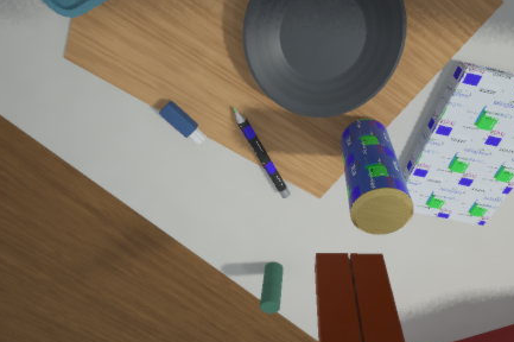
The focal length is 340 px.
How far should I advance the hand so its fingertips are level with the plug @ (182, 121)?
25.6 centimeters from the fingertips.
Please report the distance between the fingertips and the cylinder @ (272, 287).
I'd put it at 38.8 centimeters.
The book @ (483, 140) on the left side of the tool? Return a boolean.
False
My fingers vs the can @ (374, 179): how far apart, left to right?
Something like 4.8 centimeters right.
